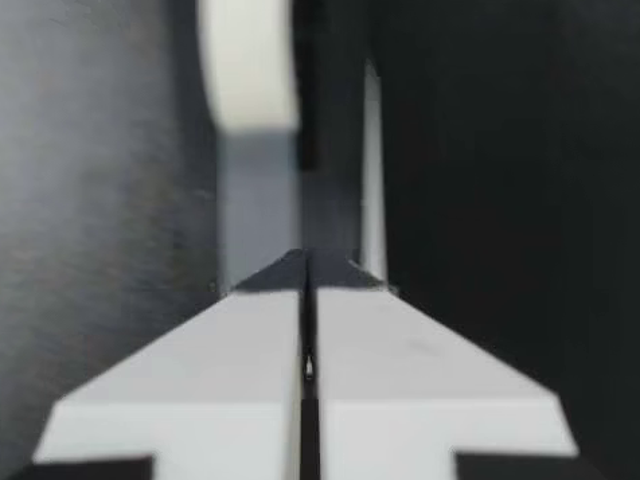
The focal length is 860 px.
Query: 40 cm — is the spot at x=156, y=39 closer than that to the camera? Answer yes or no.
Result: yes
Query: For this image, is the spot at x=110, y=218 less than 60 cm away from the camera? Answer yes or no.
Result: yes
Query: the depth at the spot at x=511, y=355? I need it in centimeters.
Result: 27.6
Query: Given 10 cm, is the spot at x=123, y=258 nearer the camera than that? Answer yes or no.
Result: no
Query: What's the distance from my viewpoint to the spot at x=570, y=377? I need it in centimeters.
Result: 27.6
